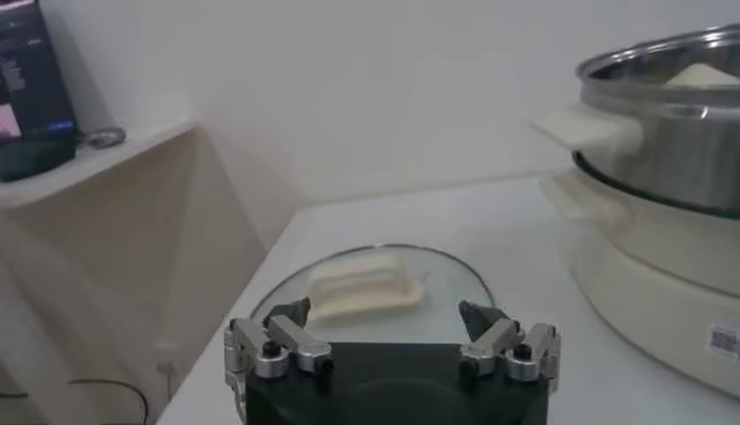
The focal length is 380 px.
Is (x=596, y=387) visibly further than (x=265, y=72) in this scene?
No

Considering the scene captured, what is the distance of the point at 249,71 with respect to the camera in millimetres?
664

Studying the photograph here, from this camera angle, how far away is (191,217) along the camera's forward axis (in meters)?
0.819

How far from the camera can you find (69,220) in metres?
0.872

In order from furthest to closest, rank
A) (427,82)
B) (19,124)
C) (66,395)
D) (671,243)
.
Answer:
(66,395), (19,124), (427,82), (671,243)

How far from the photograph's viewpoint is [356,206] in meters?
0.701

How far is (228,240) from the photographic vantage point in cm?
83.1

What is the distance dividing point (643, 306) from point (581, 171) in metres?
0.115

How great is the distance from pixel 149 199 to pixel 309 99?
0.429 m

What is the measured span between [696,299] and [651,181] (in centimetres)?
8.6

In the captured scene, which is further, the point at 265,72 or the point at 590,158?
the point at 265,72

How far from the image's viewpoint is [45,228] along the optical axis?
89.4 cm

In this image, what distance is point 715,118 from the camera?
0.203m

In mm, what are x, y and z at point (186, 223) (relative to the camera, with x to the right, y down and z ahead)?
(-405, 20, 827)

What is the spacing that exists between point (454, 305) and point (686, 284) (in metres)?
0.206

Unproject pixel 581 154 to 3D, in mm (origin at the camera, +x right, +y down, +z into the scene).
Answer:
(184, -53, 333)

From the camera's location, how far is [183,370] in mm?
1052

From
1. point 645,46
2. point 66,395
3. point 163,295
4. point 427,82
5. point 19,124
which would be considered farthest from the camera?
point 66,395

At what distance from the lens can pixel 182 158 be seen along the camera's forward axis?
75.9 cm

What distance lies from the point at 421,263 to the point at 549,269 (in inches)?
5.96

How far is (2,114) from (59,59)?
14.0 centimetres

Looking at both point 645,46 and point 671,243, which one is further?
point 645,46

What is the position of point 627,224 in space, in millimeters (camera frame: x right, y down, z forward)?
(188, 8, 277)
